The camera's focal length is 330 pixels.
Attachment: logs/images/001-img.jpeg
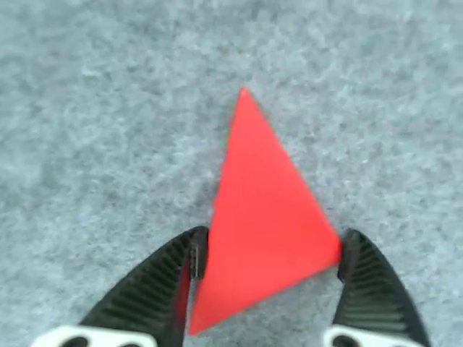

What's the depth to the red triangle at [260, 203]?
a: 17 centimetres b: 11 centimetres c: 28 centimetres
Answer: b
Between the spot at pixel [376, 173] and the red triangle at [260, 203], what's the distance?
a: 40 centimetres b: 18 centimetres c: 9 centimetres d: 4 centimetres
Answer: d
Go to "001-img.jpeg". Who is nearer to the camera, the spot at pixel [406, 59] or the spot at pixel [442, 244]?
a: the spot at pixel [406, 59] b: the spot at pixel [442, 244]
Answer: a
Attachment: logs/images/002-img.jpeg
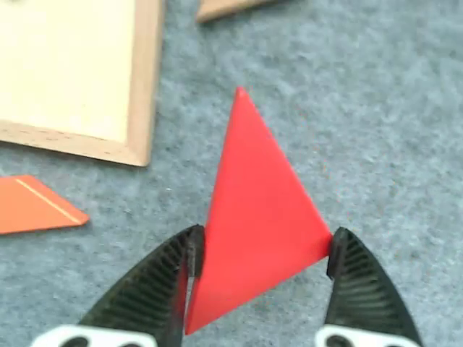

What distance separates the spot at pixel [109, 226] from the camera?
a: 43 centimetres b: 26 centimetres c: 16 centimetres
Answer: c
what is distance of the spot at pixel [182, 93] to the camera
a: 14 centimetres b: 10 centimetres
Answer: a
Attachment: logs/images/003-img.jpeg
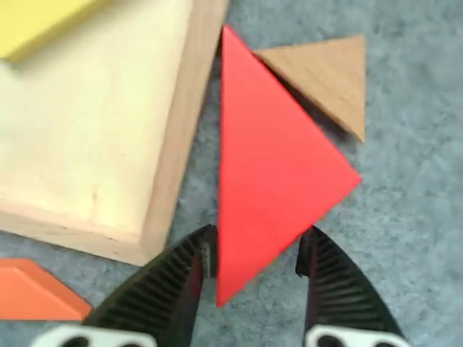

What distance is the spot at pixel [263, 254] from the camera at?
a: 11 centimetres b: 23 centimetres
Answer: a
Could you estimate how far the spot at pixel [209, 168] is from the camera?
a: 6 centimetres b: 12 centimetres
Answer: b
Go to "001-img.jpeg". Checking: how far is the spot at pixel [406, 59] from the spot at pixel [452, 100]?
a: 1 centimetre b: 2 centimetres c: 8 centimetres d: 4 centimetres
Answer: b
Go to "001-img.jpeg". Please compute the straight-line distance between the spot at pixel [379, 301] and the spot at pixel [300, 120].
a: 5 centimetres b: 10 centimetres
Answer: a
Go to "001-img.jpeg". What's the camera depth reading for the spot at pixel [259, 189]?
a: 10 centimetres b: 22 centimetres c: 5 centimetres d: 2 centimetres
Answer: a
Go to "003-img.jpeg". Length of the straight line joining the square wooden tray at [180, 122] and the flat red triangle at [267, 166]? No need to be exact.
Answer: 3 centimetres.
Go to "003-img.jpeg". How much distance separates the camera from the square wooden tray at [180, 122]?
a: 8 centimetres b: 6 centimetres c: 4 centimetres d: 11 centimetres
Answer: d
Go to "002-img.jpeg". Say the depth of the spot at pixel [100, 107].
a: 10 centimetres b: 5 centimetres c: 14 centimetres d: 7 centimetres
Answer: c
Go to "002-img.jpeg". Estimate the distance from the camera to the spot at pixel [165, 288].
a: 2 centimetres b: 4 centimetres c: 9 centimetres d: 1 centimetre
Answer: c
